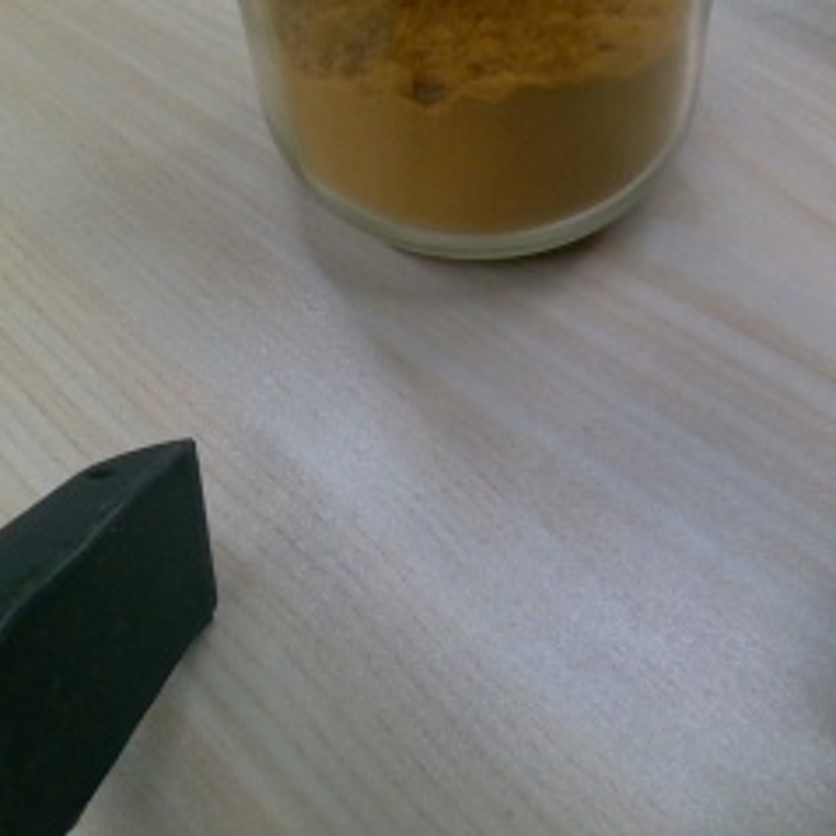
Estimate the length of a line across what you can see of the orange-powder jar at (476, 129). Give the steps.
Physical size: about 8.2 cm
Endpoints: (271, 129), (683, 129)
Size in the image = 683 - 271 = 412 px
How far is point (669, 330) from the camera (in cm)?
14.7
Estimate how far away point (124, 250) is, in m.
0.16
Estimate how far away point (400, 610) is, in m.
0.12
